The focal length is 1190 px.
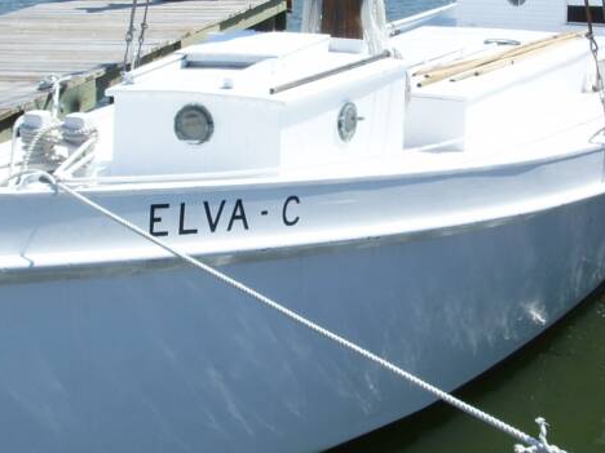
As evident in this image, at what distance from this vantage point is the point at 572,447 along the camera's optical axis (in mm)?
7486

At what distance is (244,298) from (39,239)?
110 centimetres

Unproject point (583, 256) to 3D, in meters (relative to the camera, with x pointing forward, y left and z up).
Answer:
(8.35, -1.96, -0.21)

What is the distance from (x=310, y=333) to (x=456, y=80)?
97.7 inches

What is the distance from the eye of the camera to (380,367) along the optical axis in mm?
6805

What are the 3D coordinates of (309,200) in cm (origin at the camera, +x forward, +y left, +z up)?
(599, -4, 13)

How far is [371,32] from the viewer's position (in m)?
7.43

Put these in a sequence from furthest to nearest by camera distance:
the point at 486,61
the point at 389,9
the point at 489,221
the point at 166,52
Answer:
the point at 389,9 > the point at 166,52 > the point at 486,61 > the point at 489,221

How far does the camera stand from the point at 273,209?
588cm

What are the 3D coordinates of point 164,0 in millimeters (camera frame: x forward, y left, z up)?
(12852, 1494, 2454)

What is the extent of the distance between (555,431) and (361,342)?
180 cm

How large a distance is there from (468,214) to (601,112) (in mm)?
2514

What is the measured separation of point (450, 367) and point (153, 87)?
260 cm

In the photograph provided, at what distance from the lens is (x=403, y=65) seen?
6908 millimetres

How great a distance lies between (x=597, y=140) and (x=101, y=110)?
10.9 ft

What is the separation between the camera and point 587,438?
298 inches

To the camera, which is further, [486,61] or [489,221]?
[486,61]

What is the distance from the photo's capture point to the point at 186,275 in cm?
571

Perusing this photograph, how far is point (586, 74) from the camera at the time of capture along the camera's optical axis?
926 centimetres

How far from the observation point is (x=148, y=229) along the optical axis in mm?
5615

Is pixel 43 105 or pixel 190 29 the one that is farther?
pixel 190 29

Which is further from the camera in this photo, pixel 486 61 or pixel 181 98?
pixel 486 61

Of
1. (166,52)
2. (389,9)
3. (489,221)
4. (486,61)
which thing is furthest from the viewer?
(389,9)
